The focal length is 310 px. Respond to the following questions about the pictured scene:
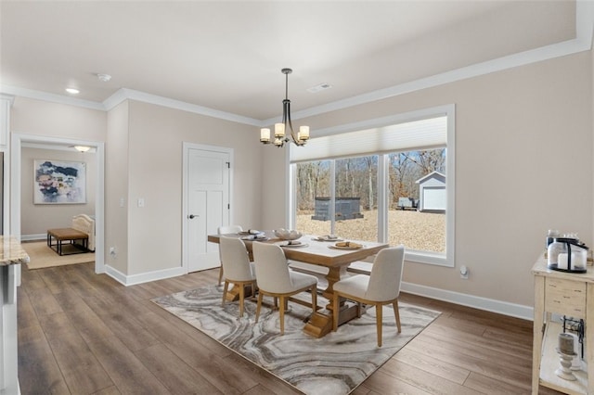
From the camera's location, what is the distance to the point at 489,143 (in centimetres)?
330

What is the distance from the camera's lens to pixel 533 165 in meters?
3.04

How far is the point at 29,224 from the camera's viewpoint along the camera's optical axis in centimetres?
799

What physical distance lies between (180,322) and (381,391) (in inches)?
78.2

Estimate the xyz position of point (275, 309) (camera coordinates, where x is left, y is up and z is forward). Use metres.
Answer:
(0.23, -1.20, 3.30)

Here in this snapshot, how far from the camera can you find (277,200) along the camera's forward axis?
18.5ft

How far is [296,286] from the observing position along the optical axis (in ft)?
9.16

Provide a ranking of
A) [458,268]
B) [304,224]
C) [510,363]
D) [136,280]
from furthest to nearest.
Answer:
[304,224], [136,280], [458,268], [510,363]

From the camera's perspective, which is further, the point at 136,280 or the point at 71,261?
the point at 71,261

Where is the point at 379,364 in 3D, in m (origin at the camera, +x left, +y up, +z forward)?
(-0.60, -1.22, 2.24)

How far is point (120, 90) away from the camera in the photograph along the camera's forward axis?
166 inches

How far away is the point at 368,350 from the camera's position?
2.46 meters

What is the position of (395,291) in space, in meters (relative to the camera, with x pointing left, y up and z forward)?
(-0.83, -0.80, 2.61)

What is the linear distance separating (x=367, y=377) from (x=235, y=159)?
4.22m

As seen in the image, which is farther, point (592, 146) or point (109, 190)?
point (109, 190)

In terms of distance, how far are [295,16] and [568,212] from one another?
3.00m

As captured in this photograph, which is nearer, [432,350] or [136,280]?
[432,350]

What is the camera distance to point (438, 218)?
3.80 m

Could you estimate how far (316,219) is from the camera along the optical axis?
517 centimetres

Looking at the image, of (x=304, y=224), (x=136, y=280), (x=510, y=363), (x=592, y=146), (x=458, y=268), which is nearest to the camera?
(x=510, y=363)

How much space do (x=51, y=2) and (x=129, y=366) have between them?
275 centimetres

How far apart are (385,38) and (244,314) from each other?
297 cm

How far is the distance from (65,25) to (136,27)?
1.95 ft
